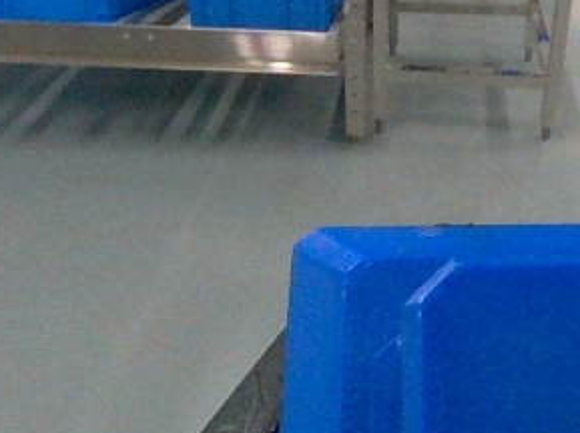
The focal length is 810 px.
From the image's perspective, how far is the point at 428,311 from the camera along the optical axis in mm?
66

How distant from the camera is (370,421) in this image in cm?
6.7

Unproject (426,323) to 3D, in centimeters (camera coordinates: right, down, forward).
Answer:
(1.1, 0.9, 6.6)

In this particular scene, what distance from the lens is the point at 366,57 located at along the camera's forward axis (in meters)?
2.126

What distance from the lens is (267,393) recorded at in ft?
0.269

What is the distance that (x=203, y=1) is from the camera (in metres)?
1.963

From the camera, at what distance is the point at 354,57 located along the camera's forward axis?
2080mm

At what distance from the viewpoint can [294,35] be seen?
1.932 meters

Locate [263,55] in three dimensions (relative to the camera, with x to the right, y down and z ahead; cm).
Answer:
(-6.0, -38.7, 196.7)

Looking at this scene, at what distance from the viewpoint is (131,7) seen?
7.059 ft

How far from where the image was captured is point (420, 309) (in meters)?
0.067

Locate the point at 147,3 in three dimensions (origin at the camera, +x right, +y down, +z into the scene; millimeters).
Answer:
(-374, -574, 2245)
